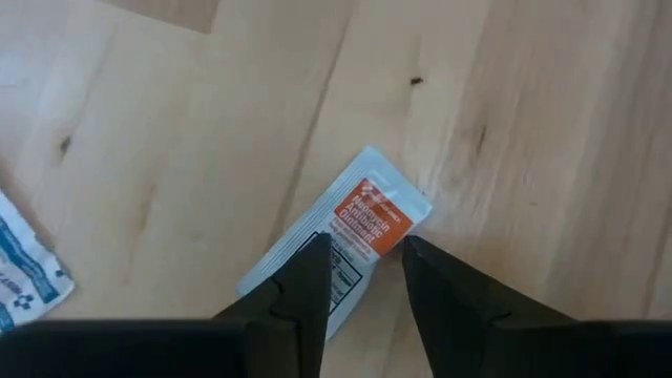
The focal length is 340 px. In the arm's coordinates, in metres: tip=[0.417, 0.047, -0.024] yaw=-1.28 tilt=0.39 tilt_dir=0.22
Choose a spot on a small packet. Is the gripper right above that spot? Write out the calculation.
Small packet: at (372, 206)
Going straight down, the gripper lands at: (369, 248)
Gap right in the picture ≈ 0.000 m
Gap up in the picture ≈ 0.014 m
Picture right, in the arm's axes = (cos(yaw), sin(yaw)) = (cos(-1.28), sin(-1.28)) = (0.287, -0.958)
Picture up, in the arm's axes = (-sin(yaw), cos(yaw)) = (0.958, 0.287)
Move = gap right × picture right + gap up × picture up = 0.000 × (0.287, -0.958) + 0.014 × (0.958, 0.287) = (0.013, 0.004) m
Target = tip + move = (0.417, 0.047) + (0.013, 0.004) = (0.430, 0.051) m
Length of the move = √(0.013² + 0.004²) = 0.014 m
Lined up (within 0.02 m)? 0.014 < 0.02, so yes
